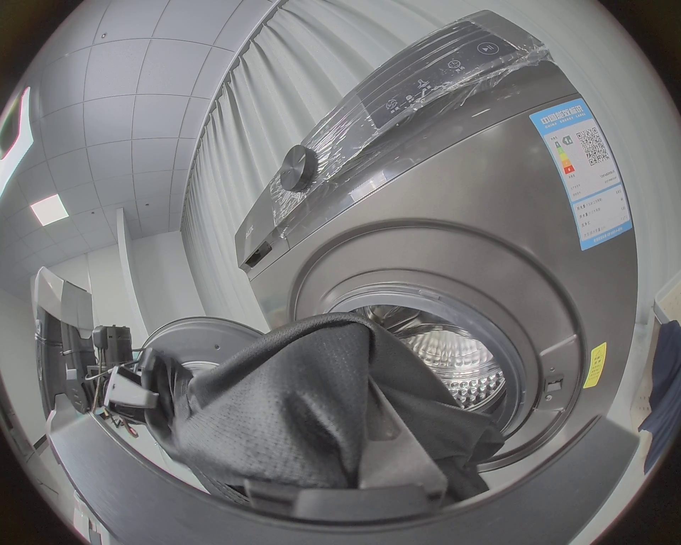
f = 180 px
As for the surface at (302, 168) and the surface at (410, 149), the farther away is the surface at (302, 168).
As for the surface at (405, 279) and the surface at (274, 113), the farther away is the surface at (274, 113).
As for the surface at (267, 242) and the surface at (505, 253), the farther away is the surface at (267, 242).
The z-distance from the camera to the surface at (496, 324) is 137 millimetres.
